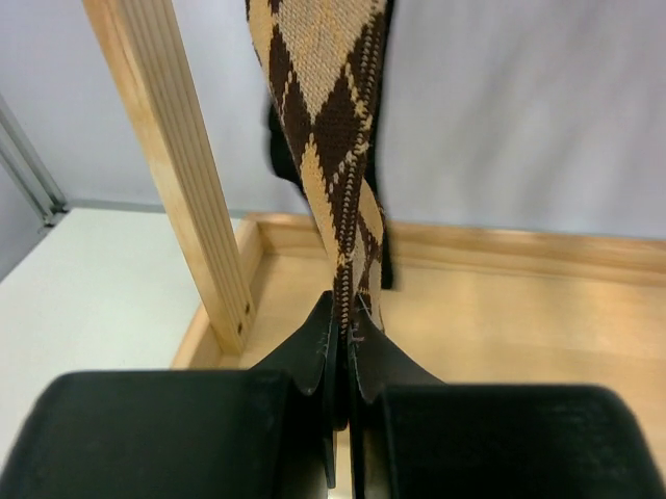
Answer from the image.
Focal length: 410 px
What depth does the camera see the spot at pixel x=88, y=343 at?
37 cm.
Give me the depth of the spot at pixel x=159, y=32.
20 cm.
What's the distance from my viewpoint to the spot at pixel x=321, y=349?
9 cm.
Can you estimate how far the spot at pixel x=321, y=349 is from the spot at pixel x=159, y=32?
19 cm.
I wonder if the spot at pixel x=273, y=214 is further away from the camera than the spot at pixel x=478, y=34. Reply YES or NO.
YES.
Range to the spot at pixel x=493, y=253?
40 cm.
Could you estimate how far the spot at pixel x=225, y=107 is from the camera?
44 cm.
